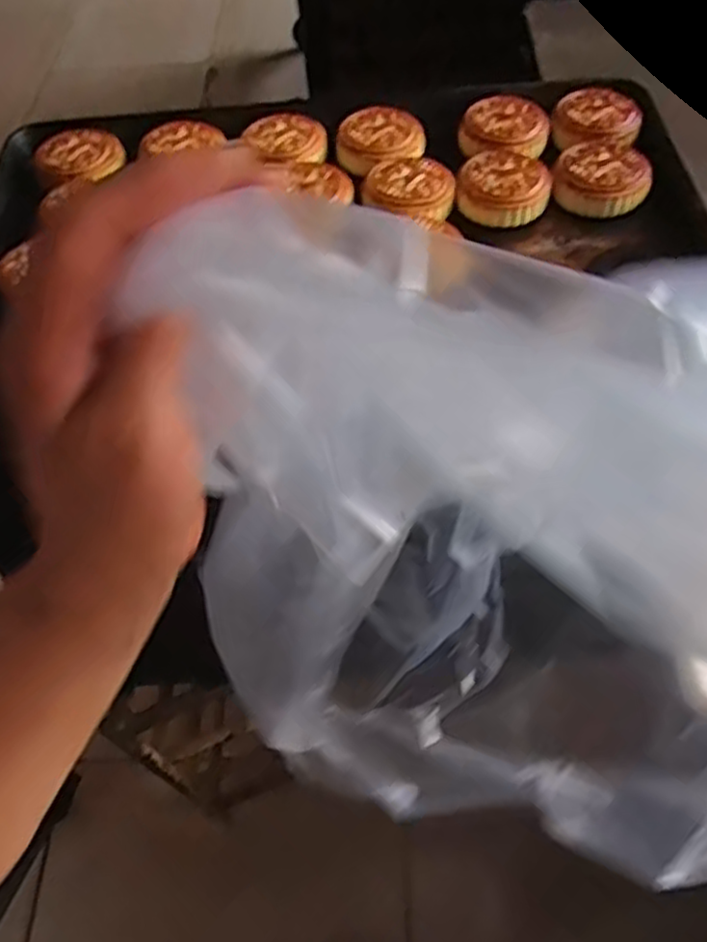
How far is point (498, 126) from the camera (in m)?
0.662
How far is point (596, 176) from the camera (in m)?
0.617
